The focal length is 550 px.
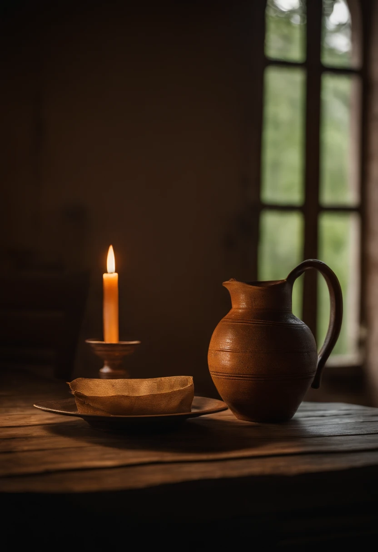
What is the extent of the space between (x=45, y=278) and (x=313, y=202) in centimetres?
133

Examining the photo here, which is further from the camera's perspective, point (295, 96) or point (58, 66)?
point (295, 96)

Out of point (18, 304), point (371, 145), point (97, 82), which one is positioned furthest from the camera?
point (371, 145)

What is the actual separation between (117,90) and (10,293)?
0.96 m

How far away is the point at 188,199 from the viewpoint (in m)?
2.34

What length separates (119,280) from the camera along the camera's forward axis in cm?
225

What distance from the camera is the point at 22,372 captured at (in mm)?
1504

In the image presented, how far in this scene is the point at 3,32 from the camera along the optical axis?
82.6 inches

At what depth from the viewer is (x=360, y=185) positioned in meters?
2.66

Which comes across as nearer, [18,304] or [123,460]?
[123,460]

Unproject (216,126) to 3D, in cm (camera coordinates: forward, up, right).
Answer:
(237, 64, 12)

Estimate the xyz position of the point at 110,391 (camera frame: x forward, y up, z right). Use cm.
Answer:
(80, -17, -11)

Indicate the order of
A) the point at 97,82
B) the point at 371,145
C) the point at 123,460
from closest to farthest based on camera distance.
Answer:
1. the point at 123,460
2. the point at 97,82
3. the point at 371,145

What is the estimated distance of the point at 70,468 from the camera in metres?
0.56

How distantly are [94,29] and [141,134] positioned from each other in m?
0.45

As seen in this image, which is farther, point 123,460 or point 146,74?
point 146,74

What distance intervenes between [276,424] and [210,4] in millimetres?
2057

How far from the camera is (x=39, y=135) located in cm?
216

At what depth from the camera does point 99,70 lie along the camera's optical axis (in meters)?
2.23

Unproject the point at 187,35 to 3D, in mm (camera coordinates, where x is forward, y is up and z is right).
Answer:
(2322, 1018, -7)

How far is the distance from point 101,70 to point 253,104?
0.67 meters

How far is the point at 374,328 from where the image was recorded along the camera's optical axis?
2.60 metres

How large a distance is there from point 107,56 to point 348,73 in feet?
3.85
